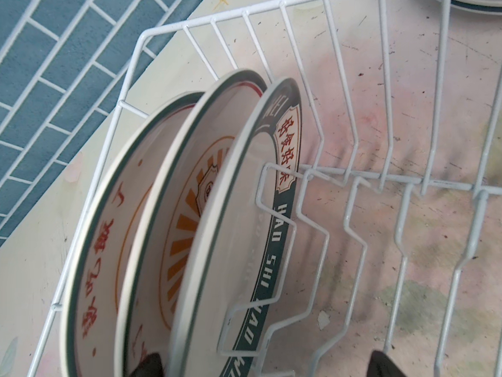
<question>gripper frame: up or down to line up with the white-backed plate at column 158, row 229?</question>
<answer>Up.</answer>
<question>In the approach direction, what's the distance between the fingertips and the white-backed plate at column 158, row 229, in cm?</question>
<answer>2.1 cm.</answer>
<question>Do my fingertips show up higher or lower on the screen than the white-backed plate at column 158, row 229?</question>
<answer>Lower.</answer>
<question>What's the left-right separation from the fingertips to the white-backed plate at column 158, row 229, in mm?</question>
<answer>34 mm to the left.</answer>
